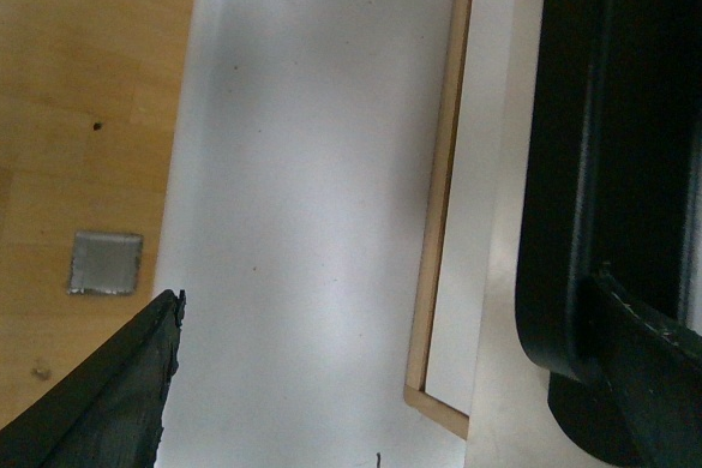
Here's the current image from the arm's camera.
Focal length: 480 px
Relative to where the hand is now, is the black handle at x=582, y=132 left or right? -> right
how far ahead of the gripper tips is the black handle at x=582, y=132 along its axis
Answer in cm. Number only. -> 1
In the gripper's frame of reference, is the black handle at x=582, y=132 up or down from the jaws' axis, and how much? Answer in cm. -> up 3
